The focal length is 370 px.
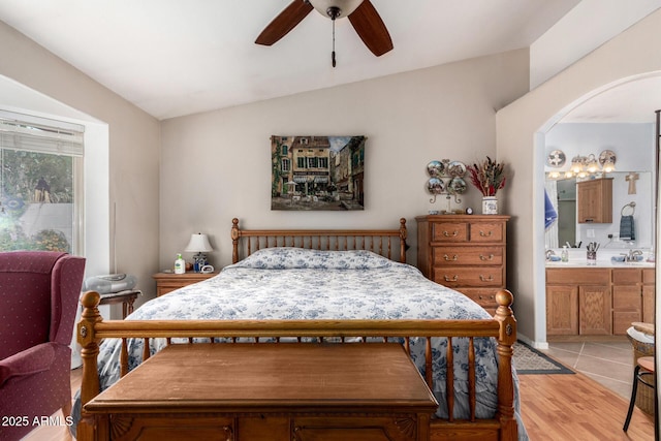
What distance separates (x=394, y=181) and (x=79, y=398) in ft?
11.3

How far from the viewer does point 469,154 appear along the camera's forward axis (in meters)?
4.34

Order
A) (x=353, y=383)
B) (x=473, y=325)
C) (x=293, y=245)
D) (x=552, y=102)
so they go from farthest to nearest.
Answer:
(x=293, y=245) > (x=552, y=102) > (x=473, y=325) > (x=353, y=383)

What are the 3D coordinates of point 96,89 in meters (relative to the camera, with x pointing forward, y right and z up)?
(3.16, -1.99, 1.12)

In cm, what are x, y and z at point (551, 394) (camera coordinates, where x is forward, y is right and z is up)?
(266, 158, -125)

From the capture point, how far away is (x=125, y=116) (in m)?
3.59

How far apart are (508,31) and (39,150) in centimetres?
446

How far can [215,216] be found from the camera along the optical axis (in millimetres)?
4281

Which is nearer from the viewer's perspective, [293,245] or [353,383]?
[353,383]

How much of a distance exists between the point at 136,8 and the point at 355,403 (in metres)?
2.58

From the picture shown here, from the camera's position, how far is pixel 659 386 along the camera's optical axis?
1.76 meters

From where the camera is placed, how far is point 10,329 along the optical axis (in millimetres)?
1965

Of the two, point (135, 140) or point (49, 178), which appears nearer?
point (49, 178)

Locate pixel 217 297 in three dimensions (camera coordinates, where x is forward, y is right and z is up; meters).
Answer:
(2.17, -0.66, -0.45)

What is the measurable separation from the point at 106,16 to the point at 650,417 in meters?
4.26

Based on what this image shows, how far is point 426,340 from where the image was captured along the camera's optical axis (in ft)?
5.81

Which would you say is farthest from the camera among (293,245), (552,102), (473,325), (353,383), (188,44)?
(293,245)

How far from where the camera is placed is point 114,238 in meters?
3.42

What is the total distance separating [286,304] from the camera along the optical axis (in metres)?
2.03

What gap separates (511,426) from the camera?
5.34 feet

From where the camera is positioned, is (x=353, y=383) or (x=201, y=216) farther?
(x=201, y=216)

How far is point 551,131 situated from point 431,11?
2.37 meters

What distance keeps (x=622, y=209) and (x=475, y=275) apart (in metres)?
2.12
